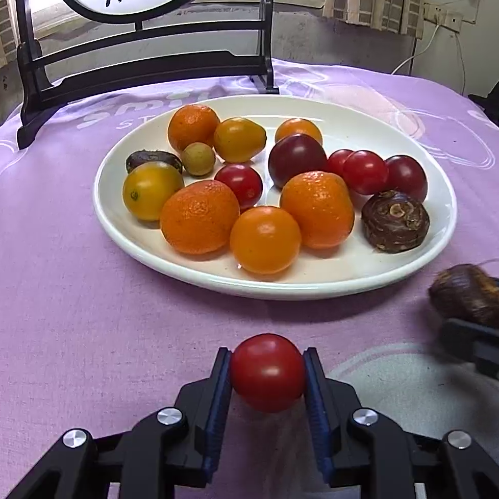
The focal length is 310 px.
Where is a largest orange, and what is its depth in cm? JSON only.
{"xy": [317, 197], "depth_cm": 15.1}
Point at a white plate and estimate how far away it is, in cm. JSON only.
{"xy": [353, 268], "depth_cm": 16.9}
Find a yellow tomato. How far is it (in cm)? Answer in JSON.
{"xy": [149, 185], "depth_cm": 16.3}
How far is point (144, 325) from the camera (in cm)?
15.0
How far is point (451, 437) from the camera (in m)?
0.064
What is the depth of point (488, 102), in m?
0.823
